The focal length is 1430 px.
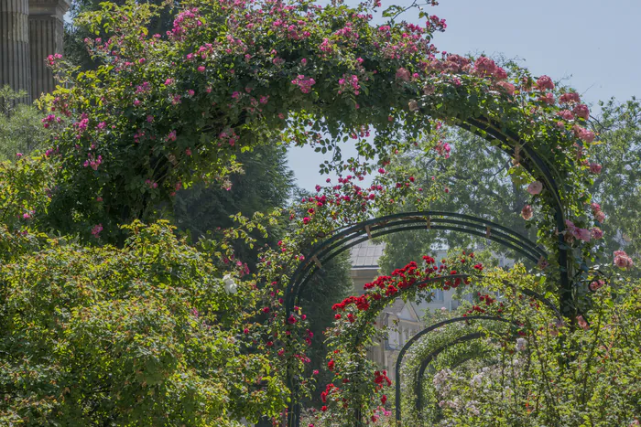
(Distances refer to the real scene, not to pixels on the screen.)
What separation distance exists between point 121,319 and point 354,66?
14.2 ft

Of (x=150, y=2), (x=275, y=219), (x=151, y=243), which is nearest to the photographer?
(x=151, y=243)

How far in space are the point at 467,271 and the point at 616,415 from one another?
1021 cm

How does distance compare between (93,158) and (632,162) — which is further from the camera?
(632,162)

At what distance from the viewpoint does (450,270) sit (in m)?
17.2

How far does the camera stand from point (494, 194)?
4822 cm

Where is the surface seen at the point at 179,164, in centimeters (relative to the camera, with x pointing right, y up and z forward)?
(-105, 37, 1065)

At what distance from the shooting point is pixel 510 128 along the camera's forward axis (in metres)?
10.2

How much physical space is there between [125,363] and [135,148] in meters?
4.66

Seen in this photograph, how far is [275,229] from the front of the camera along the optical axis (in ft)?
119

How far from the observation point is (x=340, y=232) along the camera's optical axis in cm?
1461

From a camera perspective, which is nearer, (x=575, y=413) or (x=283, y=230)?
(x=575, y=413)

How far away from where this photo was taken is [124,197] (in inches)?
418

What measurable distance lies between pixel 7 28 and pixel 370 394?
1056 centimetres

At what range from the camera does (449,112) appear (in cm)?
1002

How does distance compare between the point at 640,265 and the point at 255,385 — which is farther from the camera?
the point at 640,265

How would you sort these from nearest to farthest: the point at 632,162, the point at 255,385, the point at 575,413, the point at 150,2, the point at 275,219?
the point at 575,413 → the point at 255,385 → the point at 275,219 → the point at 150,2 → the point at 632,162

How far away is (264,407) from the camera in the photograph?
816cm

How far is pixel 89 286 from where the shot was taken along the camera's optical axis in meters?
6.48

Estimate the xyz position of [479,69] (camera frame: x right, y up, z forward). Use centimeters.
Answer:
(113, 103, 1018)

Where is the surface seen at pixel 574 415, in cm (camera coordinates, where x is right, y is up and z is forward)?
(122, -97, 684)

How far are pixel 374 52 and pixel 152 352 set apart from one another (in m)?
4.79

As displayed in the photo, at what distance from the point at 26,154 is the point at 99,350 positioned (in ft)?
44.4
